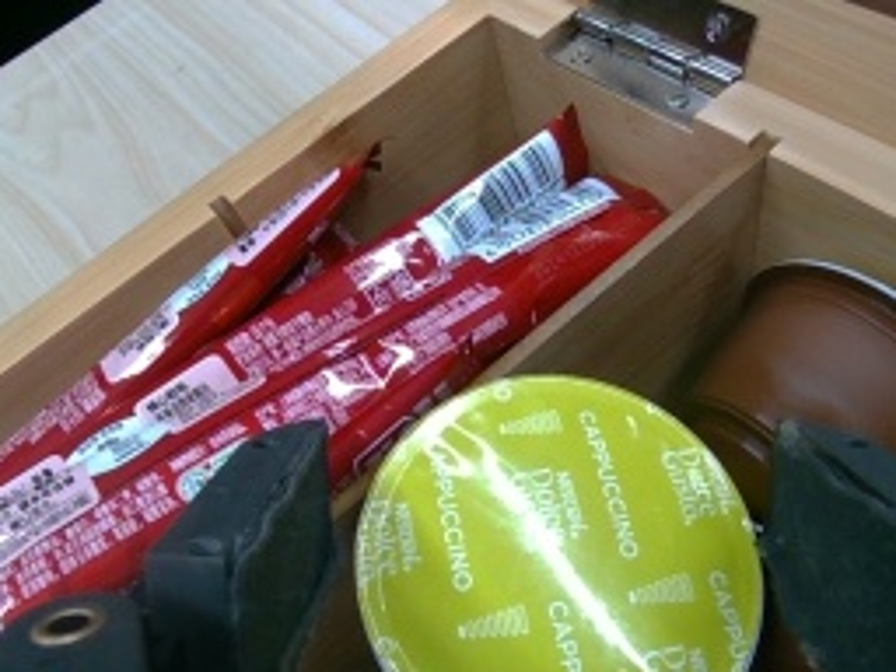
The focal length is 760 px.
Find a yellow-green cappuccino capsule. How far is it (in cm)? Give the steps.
Location: (554, 568)
Edges: (355, 577), (761, 577)
Size in pixels = 761 - 355 = 406 px
Physical size ≈ 4.7 cm
Distance from the camera = focal length × physical size / size in pixels = 760 × 4.7 / 406 = 8.8 cm
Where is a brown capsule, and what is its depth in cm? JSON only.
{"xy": [845, 358], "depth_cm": 12.1}
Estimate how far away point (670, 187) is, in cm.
14.2
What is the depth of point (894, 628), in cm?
6.8
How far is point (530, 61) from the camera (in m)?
0.155
